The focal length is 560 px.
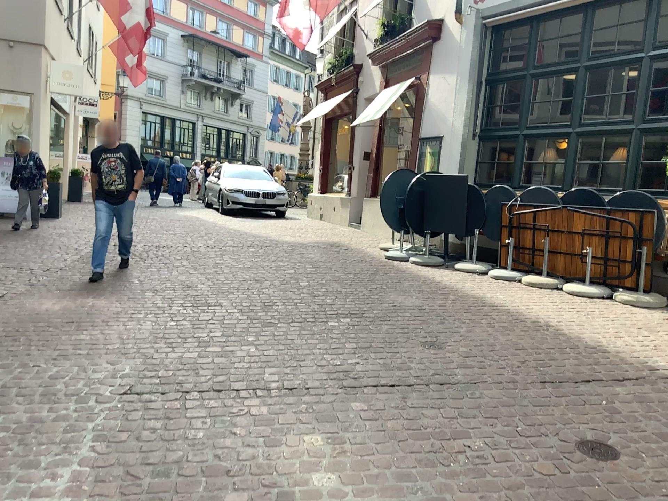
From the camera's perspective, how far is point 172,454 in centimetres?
240

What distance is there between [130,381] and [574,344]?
301cm

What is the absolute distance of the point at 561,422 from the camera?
9.10 ft

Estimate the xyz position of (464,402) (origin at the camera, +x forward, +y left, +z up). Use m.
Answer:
(2.99, -0.73, -0.81)

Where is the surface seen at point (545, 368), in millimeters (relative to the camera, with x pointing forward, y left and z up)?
(3529, -1377, -744)

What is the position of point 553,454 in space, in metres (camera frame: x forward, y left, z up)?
(2.47, -1.00, -0.90)

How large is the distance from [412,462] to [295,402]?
2.57 feet

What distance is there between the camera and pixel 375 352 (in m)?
3.74

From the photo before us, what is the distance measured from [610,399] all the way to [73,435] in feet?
9.11

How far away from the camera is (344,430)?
2.65 meters

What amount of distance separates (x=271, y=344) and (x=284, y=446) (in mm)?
1376

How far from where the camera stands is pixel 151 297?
4.89 metres

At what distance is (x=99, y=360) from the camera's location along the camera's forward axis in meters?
3.41

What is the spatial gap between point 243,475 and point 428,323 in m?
2.49

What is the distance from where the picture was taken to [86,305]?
4570 millimetres

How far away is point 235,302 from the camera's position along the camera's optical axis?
487 cm

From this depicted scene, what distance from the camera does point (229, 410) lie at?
9.28 feet
